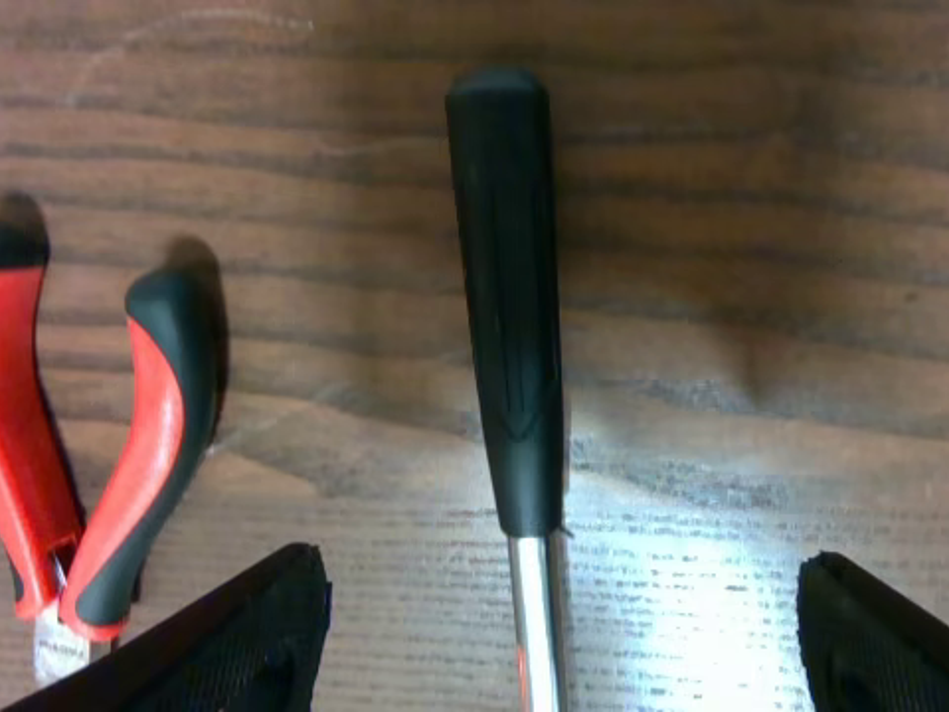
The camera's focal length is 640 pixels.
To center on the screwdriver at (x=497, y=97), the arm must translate left.
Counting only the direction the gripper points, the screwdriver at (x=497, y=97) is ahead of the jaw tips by 3.8 cm.
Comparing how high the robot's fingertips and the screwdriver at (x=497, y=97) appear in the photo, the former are lower.
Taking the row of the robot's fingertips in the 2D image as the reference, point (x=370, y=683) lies below it.
